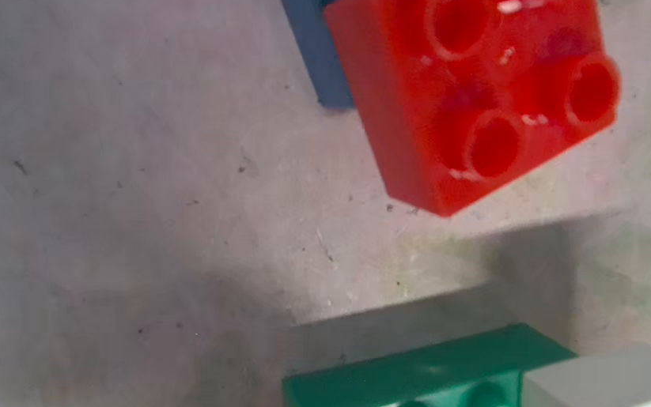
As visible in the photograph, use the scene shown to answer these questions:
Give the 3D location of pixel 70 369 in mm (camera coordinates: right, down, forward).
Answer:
(-50, 30, 99)

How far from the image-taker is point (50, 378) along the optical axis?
0.323 ft

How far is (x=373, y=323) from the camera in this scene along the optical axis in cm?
11.7

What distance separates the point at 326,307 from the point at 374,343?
1.5cm

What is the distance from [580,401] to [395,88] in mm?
67

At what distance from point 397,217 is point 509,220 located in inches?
1.09

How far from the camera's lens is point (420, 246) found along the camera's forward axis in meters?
0.117

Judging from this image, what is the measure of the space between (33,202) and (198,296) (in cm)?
3.3

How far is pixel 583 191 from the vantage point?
0.416 ft

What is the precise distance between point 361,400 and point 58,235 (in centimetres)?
6.5

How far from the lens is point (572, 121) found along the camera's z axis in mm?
74

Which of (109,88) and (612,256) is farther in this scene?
(612,256)

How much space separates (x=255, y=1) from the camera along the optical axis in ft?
0.322

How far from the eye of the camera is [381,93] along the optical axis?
0.076m

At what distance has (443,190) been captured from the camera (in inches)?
2.94

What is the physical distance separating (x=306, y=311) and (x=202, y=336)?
2.2 centimetres

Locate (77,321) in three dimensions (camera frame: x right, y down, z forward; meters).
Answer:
(-0.047, 0.021, 0.098)

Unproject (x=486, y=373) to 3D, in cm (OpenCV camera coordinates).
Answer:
(3.3, 3.4, 10.9)

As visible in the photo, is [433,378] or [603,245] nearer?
[433,378]

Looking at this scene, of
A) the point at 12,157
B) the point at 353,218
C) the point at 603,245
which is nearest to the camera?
the point at 12,157

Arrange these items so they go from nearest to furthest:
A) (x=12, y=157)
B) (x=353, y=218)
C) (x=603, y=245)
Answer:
(x=12, y=157), (x=353, y=218), (x=603, y=245)

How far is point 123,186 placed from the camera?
0.097 metres
